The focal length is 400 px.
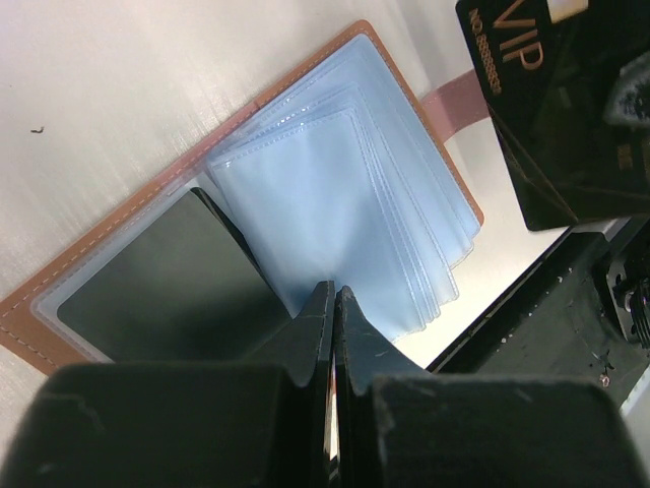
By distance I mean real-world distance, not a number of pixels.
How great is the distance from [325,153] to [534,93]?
0.221 ft

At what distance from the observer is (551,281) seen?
0.23 m

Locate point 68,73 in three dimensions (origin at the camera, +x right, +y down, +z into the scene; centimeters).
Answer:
(-7.4, -4.8, 11.1)

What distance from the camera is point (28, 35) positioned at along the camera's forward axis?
10.6cm

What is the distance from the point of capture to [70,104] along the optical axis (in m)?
0.11

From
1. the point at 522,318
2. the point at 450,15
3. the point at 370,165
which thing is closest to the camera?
the point at 370,165

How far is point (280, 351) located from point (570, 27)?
0.360 ft

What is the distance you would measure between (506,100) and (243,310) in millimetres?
107

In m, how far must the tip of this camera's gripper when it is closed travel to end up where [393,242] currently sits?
0.03

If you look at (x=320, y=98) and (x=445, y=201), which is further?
(x=445, y=201)

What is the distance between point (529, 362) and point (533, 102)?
0.16 metres

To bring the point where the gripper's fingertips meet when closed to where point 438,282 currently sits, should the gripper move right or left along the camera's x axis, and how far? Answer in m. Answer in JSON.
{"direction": "right", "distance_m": 0.043}

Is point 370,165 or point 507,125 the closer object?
point 507,125

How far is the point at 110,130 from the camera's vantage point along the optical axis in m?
0.12

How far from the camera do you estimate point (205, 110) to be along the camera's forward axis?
12.9cm

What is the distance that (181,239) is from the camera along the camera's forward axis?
12.1 centimetres

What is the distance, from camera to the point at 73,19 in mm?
110

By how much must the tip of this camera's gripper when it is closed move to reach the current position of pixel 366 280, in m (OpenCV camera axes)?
(0.013, -0.006, 0.003)

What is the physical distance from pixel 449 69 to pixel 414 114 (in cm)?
3.9

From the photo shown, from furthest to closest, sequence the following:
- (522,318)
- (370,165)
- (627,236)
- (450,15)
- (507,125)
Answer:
(627,236) > (522,318) > (450,15) > (370,165) > (507,125)

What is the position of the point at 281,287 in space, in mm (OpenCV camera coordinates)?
(-17, 15, 141)

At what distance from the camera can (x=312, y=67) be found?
0.469ft

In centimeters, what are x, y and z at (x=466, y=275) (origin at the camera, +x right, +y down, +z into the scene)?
(6.7, 1.5, 19.4)

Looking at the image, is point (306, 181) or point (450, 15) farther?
point (450, 15)

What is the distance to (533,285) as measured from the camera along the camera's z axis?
0.22m

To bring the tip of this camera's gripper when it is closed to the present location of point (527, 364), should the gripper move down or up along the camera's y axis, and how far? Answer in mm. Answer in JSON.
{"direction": "down", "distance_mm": 47}

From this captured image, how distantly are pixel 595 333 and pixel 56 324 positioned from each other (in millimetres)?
280
